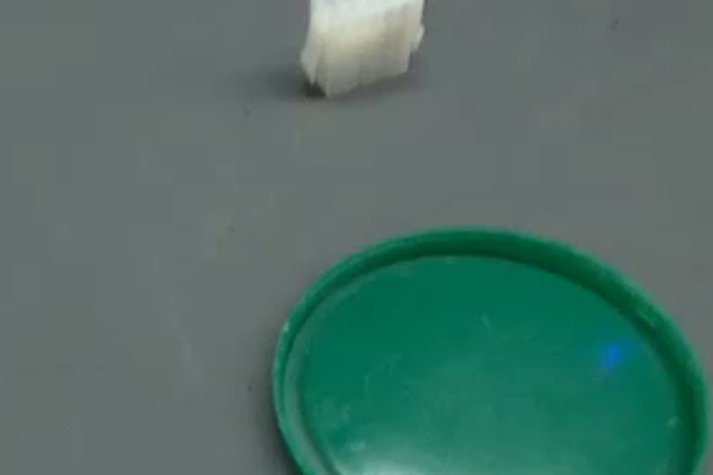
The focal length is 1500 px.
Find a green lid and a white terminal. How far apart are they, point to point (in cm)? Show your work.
Green lid: pixel (488, 406), depth ≈ 30.4 cm
White terminal: pixel (363, 33), depth ≈ 35.6 cm
Gap in the image plane ≈ 8.9 cm
Depth gap = 35.6 − 30.4 = 5.2 cm
Total distance = √(gap in the image plane² + depth gap²) = √(8.9² + 5.2²) = 10.3 cm
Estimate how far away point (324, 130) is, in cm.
35.9
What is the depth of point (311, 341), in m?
0.315
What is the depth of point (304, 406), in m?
0.304
